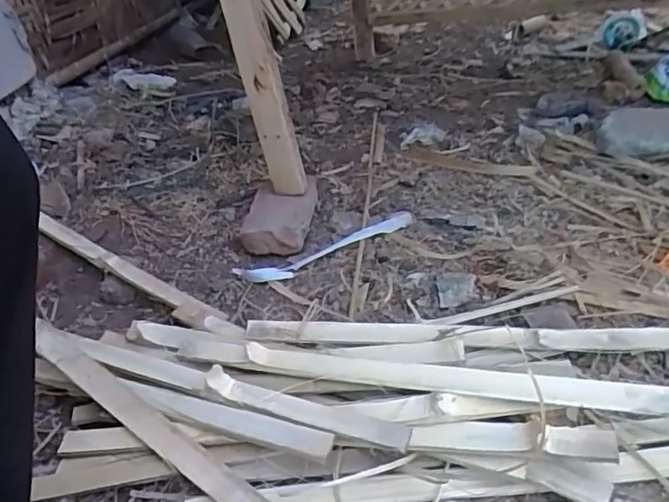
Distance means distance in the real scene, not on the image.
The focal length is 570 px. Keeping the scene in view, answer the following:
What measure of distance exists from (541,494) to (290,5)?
1584mm

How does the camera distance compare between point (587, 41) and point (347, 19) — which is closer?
point (587, 41)

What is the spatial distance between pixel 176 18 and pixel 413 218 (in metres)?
1.19

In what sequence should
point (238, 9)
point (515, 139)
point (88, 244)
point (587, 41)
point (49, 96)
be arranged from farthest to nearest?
point (587, 41), point (49, 96), point (515, 139), point (88, 244), point (238, 9)

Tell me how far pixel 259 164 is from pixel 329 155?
0.443ft

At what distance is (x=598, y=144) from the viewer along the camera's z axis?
1.02 metres

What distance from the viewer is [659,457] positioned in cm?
52.7

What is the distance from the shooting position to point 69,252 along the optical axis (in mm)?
837

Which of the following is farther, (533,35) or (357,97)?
(533,35)

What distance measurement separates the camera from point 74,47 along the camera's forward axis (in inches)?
51.62

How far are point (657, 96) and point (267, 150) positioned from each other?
88.4 centimetres

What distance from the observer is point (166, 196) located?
3.179 ft

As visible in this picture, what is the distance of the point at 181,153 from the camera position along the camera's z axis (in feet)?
3.54

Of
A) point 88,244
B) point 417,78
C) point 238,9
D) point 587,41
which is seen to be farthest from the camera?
point 587,41

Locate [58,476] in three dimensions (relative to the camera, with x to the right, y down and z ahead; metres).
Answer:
(-0.266, 0.217, 0.540)

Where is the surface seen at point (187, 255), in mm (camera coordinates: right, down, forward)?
(-228, 8, 873)

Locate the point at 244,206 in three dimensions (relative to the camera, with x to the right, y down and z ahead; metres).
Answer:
(-0.152, -0.075, 0.951)

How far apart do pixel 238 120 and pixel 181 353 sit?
0.59 meters

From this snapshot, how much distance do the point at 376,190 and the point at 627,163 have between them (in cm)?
43.4

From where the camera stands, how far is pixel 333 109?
1.26m

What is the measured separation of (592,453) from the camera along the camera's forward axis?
1.562 feet

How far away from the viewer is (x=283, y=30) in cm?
163.9

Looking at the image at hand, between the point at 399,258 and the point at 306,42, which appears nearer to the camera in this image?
the point at 399,258
